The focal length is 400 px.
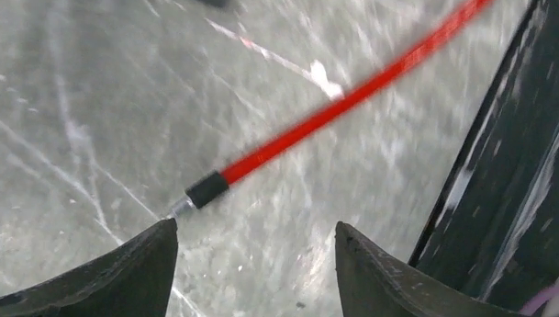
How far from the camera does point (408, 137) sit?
0.310 meters

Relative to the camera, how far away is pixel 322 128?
29.9 cm

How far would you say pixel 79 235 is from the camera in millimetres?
270

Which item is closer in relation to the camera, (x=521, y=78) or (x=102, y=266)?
(x=102, y=266)

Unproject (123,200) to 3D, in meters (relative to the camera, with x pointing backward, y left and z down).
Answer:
(-0.275, 0.110, 0.030)

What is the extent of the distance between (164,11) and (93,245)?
0.172 m

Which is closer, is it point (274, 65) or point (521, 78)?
point (274, 65)

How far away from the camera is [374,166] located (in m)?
0.305

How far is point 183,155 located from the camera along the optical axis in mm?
283

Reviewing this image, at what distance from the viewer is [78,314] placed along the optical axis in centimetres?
7.1

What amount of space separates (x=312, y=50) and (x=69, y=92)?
175 millimetres

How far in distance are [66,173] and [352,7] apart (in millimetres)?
240

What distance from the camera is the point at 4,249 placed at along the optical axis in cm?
26.2

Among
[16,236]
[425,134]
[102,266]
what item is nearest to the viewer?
[102,266]

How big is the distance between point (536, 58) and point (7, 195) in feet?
1.355

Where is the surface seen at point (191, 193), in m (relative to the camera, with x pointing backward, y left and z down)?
(-0.275, 0.062, 0.025)

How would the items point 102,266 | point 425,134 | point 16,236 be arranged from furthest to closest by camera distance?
1. point 425,134
2. point 16,236
3. point 102,266

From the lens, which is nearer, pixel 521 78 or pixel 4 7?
pixel 4 7

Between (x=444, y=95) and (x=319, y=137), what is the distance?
10.6cm

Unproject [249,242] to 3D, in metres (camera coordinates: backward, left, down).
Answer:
(-0.288, 0.022, 0.061)

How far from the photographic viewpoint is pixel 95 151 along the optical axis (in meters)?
0.274

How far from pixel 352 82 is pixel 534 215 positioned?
0.184 meters

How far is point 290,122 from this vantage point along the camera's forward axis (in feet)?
0.970
